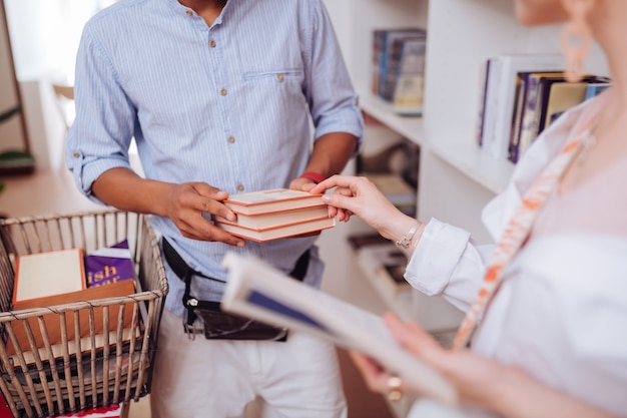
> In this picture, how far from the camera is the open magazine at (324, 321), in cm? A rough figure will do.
Around 101 centimetres.
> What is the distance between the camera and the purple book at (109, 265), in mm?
That's 1553 millimetres.
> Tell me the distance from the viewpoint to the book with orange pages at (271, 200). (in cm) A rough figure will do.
Looks like 140 centimetres.
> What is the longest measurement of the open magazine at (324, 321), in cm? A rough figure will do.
About 30 centimetres, I think.
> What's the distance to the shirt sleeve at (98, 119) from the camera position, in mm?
That's 1527 millimetres.
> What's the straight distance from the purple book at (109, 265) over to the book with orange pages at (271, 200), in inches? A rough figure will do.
Best guess: 14 inches.
